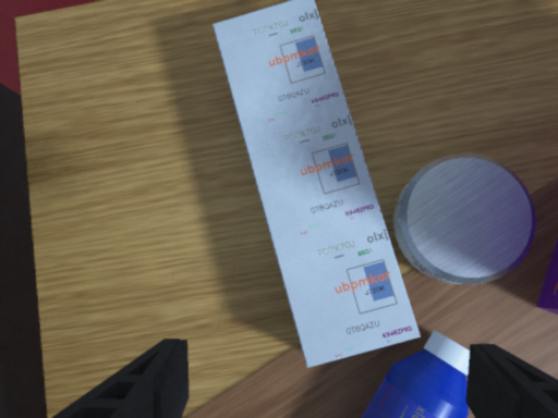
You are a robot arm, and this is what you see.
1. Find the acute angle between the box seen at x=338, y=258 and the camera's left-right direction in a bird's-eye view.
approx. 74°
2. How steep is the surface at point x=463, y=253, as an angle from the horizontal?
approx. 0°
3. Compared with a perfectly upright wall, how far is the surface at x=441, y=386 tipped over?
approx. 58°
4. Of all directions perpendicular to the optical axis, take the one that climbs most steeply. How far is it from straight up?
approx. 81°
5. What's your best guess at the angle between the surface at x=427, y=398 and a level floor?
approx. 12°
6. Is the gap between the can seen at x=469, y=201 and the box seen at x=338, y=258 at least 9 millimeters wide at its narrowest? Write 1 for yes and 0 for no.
1
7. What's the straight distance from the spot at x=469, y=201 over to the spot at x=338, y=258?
approx. 94 millimeters
